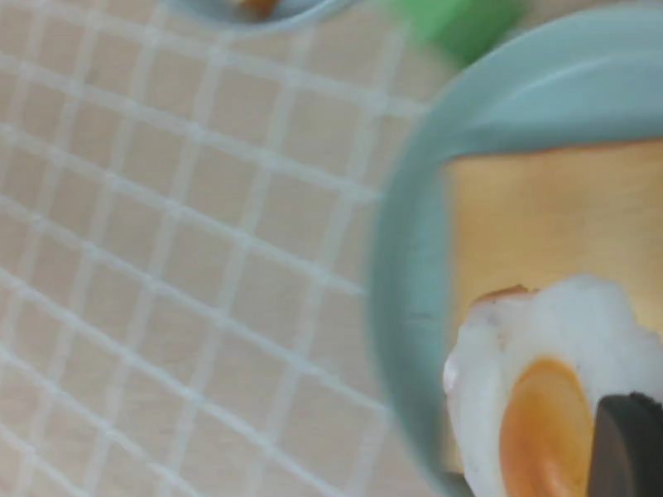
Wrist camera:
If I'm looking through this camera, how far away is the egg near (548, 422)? 14.3 centimetres
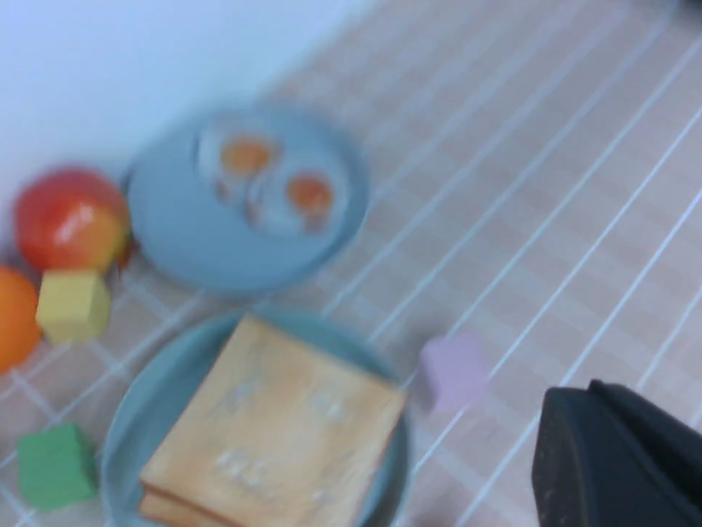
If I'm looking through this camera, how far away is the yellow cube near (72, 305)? 43.0 centimetres
